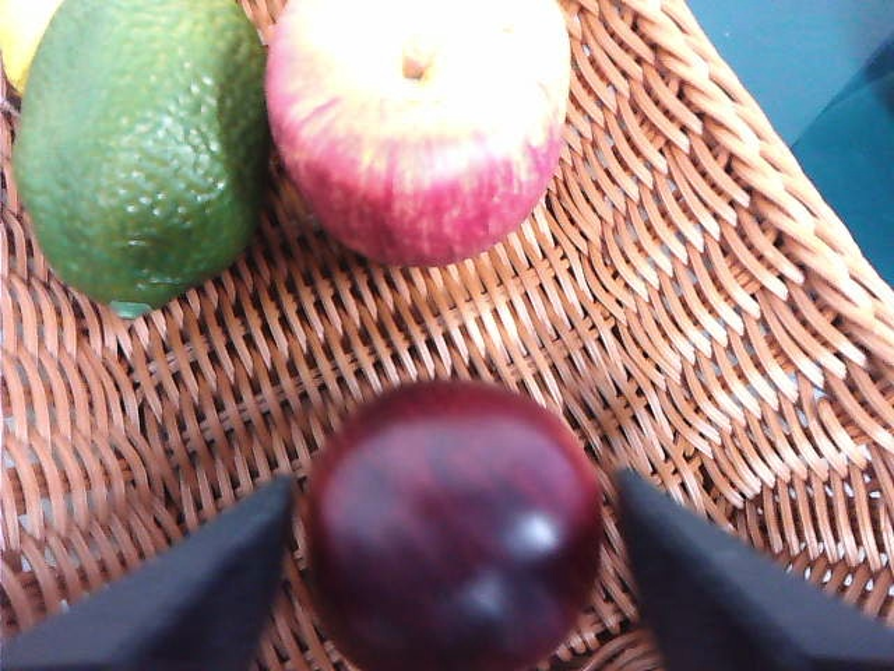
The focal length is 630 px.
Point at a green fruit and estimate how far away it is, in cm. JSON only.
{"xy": [141, 147], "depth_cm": 13.7}
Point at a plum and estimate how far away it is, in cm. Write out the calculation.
Position in the image: (454, 537)
Edge pixels: (305, 525), (601, 525)
Size in pixels = 601 - 305 = 296 px
True size: about 5.5 cm
Depth = focal length * true size / size in pixels = 630 * 5.5 / 296 = 11.7 cm
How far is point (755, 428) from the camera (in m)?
0.157
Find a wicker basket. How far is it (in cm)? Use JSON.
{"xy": [699, 351], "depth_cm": 16.3}
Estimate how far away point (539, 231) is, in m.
0.188
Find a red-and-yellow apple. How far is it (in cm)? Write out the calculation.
Position in the image: (421, 126)
Edge pixels: (273, 132), (562, 132)
Size in pixels = 562 - 273 = 289 px
True size: about 6.1 cm
Depth = focal length * true size / size in pixels = 630 * 6.1 / 289 = 13.3 cm
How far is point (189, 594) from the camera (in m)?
0.084
